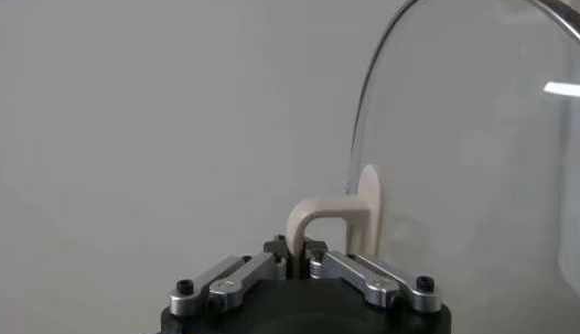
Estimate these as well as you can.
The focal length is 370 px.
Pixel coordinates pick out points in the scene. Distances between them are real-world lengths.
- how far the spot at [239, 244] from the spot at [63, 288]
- Around 399 mm.
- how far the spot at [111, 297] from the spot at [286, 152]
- Around 464 mm.
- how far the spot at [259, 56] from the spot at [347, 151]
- Around 204 mm.
